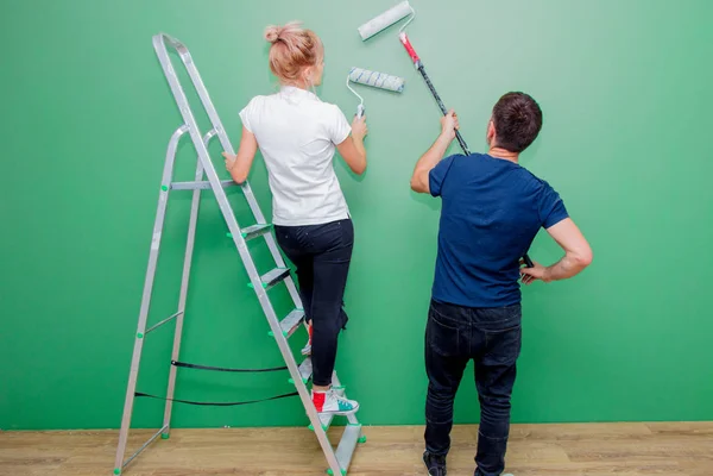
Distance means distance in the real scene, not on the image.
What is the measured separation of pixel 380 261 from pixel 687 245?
118 cm

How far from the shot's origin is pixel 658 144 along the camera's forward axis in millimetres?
1907

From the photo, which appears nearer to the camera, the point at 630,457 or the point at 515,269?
the point at 515,269

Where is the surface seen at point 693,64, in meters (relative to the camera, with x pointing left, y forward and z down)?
(-1.22, 1.86, -0.63)

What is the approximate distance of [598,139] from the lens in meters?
1.90

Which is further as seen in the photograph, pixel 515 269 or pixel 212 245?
pixel 212 245

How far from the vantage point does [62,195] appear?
2020 mm

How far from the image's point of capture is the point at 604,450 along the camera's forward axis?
1.92 meters

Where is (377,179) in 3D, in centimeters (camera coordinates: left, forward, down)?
(-8, 195, -22)

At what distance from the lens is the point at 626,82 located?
1871 mm

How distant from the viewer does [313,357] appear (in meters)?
1.72

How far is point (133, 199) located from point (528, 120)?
4.85ft

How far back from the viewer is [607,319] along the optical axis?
80.0 inches

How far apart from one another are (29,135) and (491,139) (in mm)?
1740

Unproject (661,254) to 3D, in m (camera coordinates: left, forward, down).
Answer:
(-1.18, 1.98, 0.06)

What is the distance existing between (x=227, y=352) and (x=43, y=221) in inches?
35.4

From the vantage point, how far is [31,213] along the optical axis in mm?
2035

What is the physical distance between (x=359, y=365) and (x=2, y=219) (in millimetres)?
1542

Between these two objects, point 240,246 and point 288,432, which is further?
point 288,432

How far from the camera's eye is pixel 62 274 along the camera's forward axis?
2074 millimetres

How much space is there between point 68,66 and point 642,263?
232cm
